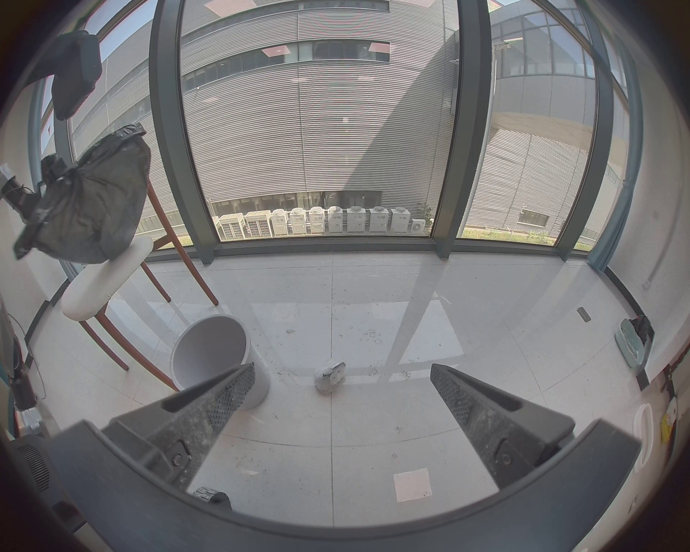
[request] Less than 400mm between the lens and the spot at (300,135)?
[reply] no
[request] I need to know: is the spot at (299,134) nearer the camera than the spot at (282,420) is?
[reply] no
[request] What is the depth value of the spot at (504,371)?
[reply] Close to 511mm.
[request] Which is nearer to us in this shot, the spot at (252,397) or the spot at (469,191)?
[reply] That's the spot at (252,397).
